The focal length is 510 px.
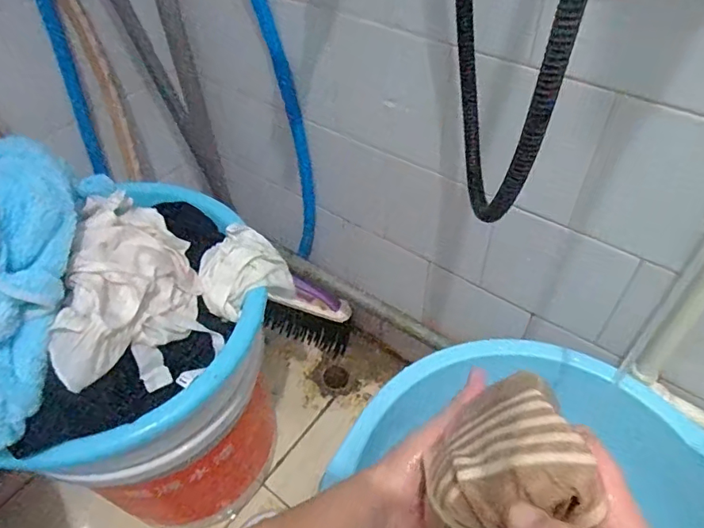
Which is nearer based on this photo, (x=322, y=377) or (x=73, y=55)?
(x=73, y=55)

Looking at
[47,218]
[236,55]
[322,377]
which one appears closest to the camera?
[47,218]

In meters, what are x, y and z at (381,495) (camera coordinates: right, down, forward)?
(0.020, 0.152, 0.336)

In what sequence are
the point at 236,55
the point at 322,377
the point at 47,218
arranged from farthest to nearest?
the point at 322,377 → the point at 236,55 → the point at 47,218

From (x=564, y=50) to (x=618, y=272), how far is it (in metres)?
0.312

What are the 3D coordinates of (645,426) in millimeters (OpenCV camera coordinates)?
(279, 155, 485)

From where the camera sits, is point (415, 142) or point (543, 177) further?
point (415, 142)

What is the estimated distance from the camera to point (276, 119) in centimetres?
80.7

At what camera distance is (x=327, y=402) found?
2.923 feet

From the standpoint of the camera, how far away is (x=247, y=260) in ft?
1.775

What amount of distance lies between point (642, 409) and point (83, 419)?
1.660 ft

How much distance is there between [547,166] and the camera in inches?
19.26

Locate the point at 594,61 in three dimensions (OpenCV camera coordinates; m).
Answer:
(0.194, -0.162, 0.410)

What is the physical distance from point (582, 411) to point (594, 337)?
0.103 metres

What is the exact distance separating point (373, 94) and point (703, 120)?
0.324 m

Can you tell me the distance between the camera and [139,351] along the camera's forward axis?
45.6 centimetres

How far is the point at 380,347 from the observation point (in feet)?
3.035

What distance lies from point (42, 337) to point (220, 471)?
1.067 ft

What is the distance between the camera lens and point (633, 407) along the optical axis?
1.617 ft

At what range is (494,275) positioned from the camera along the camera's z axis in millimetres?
631

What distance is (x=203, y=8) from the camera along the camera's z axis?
0.679m

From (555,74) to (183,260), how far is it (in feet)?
1.286
